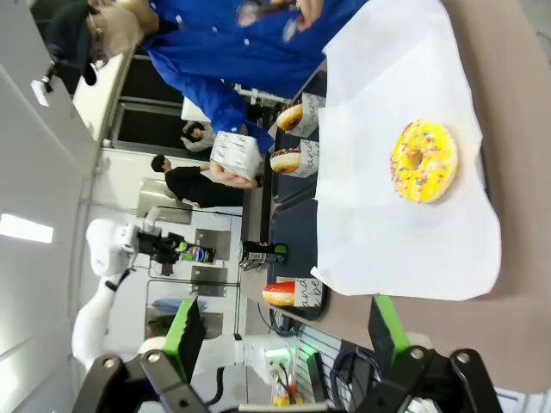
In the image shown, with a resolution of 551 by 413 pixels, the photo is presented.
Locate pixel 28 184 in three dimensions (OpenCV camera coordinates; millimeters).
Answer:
(-1784, -234, 1824)

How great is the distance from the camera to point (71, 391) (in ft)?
8.85

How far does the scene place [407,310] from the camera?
0.34m

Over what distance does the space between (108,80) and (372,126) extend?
133.28 inches

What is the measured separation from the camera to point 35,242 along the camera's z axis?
2018 millimetres

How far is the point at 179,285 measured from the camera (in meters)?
3.34

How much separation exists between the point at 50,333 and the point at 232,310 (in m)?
2.02

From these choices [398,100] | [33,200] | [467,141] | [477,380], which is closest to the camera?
[477,380]

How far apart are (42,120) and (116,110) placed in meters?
1.52

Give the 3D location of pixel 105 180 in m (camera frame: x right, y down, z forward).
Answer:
(-1.852, -0.404, 3.176)

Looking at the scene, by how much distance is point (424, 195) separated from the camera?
0.28 meters

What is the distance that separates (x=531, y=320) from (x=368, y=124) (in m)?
0.32

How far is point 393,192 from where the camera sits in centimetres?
35.9

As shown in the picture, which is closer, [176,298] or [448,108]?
[448,108]

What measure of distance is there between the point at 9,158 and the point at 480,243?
229.9cm

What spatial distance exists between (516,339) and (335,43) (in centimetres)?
51.9

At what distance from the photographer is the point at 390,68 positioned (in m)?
0.37

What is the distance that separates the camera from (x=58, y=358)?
2428mm

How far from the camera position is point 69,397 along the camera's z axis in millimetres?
2600

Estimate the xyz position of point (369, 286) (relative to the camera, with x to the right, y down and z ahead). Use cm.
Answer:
(12.3, 8.7, 37.1)

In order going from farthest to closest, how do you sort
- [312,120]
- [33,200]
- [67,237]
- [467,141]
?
[67,237], [33,200], [312,120], [467,141]

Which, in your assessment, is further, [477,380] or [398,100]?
[398,100]

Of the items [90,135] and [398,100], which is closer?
[398,100]
